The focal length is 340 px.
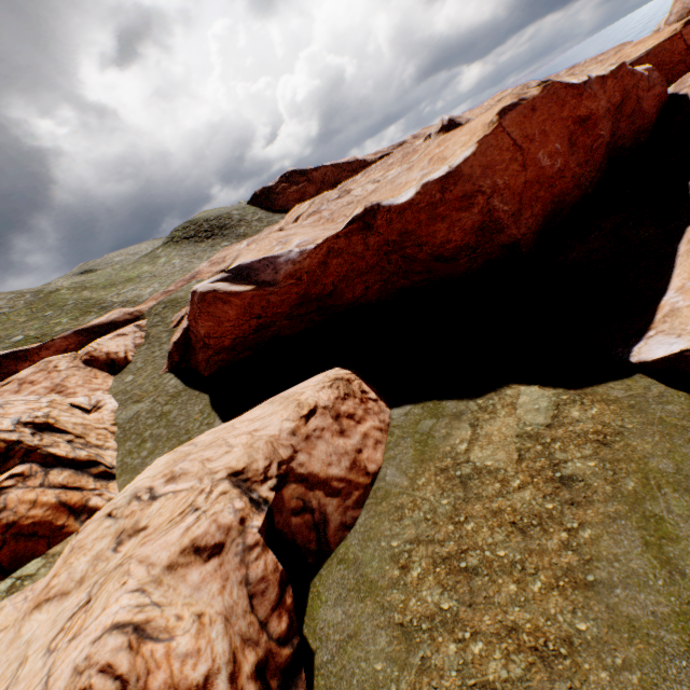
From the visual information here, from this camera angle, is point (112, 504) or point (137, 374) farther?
point (137, 374)

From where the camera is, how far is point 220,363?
2261 centimetres

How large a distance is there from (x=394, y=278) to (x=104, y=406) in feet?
68.6

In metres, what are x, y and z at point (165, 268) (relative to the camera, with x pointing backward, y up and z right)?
(-48.84, 10.76, -25.41)

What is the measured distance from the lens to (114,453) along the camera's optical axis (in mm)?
18797

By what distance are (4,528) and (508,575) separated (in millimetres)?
17763

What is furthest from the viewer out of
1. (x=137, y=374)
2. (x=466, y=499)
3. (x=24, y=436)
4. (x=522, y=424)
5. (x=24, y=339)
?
(x=24, y=339)

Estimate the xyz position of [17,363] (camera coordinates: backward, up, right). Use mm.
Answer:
(-29016, -1587, -27520)

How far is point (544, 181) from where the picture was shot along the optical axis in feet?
68.0

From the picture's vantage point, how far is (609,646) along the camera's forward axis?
25.3ft

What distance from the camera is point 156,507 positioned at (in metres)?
11.0

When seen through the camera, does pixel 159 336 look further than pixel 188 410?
Yes

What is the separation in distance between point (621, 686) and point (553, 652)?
1214 millimetres

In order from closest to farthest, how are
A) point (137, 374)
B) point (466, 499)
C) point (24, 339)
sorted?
point (466, 499) < point (137, 374) < point (24, 339)

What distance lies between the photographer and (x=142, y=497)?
11.5m

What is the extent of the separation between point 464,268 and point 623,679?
762 inches

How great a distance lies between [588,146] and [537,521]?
24416 mm

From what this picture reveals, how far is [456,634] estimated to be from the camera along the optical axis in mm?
8555

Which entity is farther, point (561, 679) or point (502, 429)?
point (502, 429)

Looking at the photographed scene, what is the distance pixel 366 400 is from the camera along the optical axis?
1545cm

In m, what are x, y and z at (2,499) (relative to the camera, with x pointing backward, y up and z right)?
(-13.64, -6.12, -13.53)

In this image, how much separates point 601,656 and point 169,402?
21693 mm

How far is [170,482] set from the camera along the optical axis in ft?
38.7
